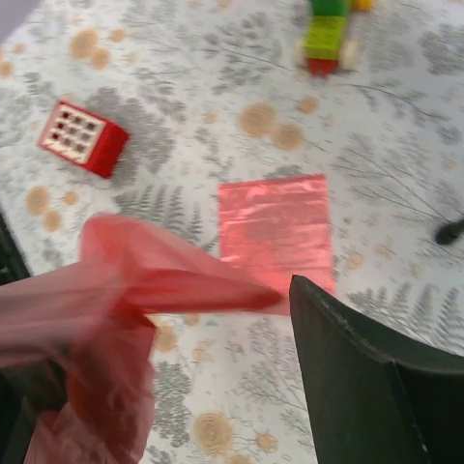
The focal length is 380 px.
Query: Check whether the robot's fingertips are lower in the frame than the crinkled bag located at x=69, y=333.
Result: No.
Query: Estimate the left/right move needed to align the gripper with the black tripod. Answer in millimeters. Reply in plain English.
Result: Best guess: 192 millimeters to the right.
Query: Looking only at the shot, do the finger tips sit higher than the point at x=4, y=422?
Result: Yes.
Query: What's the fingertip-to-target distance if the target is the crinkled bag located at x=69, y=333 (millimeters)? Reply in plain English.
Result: It measures 69 millimeters.
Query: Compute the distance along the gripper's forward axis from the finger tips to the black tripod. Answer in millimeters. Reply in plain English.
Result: 121 millimeters in the pointing direction.
